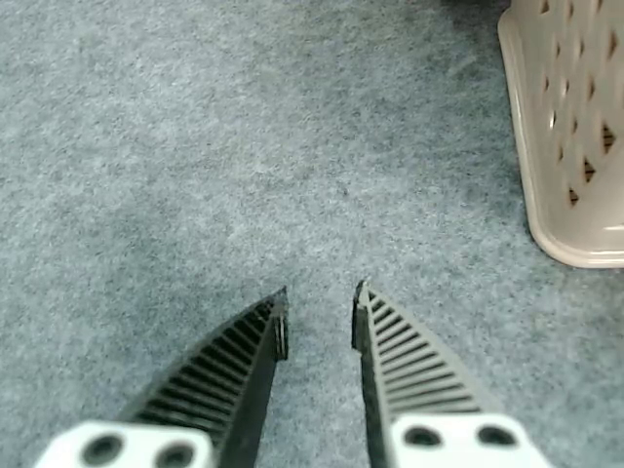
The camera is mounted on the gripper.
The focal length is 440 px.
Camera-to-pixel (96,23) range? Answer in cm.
approx. 28 cm
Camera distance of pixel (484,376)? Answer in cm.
approx. 15 cm
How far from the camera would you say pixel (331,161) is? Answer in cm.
approx. 20 cm
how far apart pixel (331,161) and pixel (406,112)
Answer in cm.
approx. 4 cm
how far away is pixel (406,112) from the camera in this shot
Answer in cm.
approx. 20 cm
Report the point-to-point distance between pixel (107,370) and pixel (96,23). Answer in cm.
approx. 23 cm
